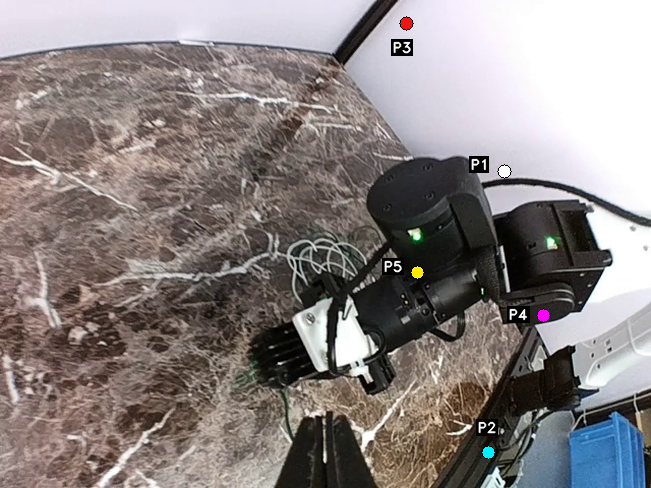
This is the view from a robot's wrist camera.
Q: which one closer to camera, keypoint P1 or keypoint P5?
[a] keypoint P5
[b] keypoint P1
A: a
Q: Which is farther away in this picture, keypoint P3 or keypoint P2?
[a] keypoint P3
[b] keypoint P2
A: a
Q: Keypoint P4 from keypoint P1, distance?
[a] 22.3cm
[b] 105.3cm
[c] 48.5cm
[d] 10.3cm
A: c
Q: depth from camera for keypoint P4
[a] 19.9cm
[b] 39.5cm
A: a
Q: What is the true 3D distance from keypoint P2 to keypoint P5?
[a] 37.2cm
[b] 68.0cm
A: a
